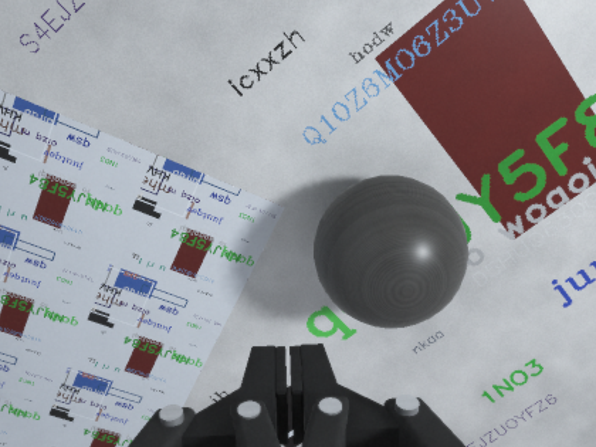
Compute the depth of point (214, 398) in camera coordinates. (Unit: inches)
13.2 in
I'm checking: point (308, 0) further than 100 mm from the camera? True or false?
true
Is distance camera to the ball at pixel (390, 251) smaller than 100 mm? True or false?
false
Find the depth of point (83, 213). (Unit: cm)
28.3 cm
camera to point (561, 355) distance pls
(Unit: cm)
34.0 cm
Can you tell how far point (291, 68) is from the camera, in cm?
26.1 cm
